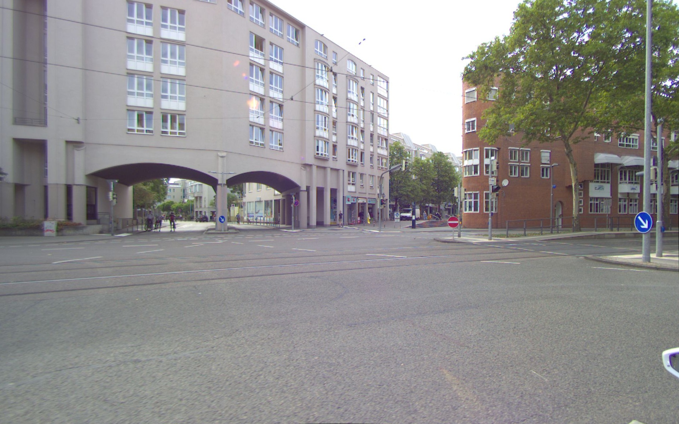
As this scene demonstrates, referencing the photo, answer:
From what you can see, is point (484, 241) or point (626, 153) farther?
point (626, 153)

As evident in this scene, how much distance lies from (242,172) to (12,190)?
17.2m

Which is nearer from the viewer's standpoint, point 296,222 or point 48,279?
point 48,279

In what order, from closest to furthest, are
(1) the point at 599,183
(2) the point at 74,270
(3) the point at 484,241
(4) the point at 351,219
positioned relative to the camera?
(2) the point at 74,270, (3) the point at 484,241, (4) the point at 351,219, (1) the point at 599,183

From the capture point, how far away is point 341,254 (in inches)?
471

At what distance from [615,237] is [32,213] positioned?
39650 mm

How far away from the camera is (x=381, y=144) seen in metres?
49.7

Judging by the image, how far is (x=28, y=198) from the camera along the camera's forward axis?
2599 centimetres

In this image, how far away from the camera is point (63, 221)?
24.3 metres

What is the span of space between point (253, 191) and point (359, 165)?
21.0m

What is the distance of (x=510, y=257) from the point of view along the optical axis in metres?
11.0

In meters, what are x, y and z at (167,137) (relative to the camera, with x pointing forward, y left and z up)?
(27.68, 13.90, 5.89)

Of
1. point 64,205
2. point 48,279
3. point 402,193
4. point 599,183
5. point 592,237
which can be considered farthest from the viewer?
point 402,193

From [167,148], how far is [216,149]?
3683 mm

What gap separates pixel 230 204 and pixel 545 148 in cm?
4813

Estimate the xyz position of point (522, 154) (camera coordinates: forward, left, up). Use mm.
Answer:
(42433, -22005, 6973)

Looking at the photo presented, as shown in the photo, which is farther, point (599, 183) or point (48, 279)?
point (599, 183)

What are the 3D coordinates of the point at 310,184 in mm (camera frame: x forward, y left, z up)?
(37392, 3372, 3131)

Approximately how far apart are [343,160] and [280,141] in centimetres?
991

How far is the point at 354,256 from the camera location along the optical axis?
11.3 metres

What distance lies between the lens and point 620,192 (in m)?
47.9

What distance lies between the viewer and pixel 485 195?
148 ft

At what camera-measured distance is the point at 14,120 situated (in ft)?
81.0
